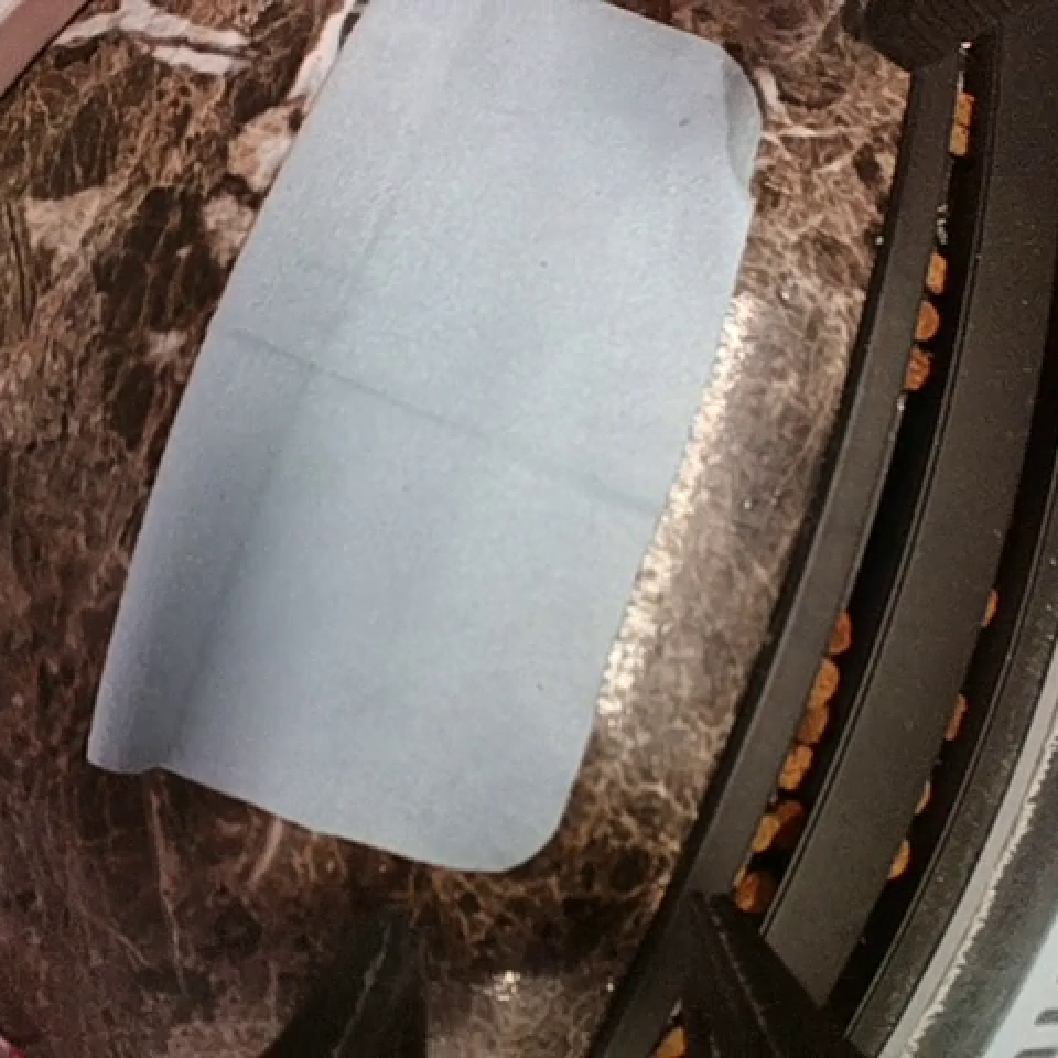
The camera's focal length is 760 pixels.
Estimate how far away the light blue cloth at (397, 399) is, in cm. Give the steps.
Real size ≈ 6.8 cm
Edges: (208, 337), (666, 489)
Size in pixels = √((666 - 208)² + (489 - 337)²) = 483 px
Distance from the camera = focal length · real size / size in pixels = 760 · 6.8 / 483 = 10.7 cm
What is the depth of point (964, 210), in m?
0.118
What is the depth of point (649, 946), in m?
0.108
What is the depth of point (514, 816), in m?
0.105
